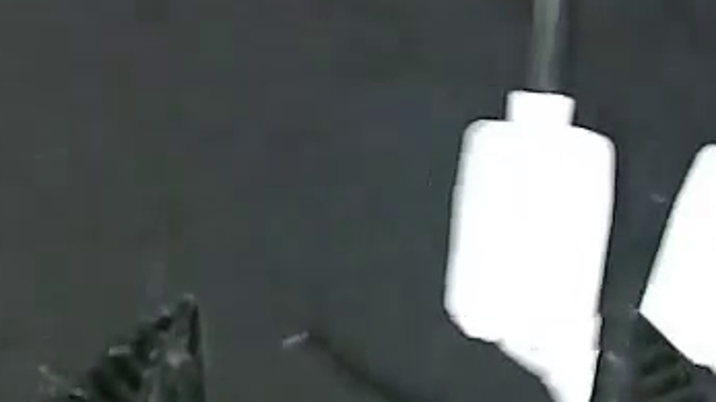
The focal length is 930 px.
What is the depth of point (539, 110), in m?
0.212
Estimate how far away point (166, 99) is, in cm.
22.3
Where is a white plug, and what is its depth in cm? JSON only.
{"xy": [535, 182], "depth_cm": 21.1}
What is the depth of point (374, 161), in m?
0.227
